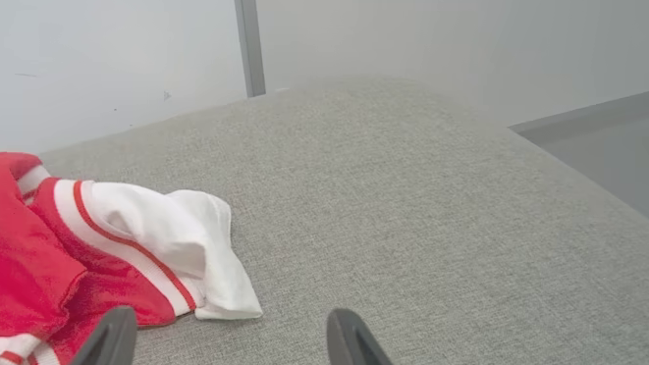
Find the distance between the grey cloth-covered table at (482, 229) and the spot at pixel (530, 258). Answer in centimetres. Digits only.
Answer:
2.9
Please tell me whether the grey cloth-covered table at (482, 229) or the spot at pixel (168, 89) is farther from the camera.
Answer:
spot at pixel (168, 89)
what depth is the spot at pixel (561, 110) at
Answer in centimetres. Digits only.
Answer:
94.5
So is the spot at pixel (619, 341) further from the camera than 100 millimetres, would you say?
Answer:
Yep.
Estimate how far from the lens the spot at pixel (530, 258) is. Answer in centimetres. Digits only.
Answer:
27.0
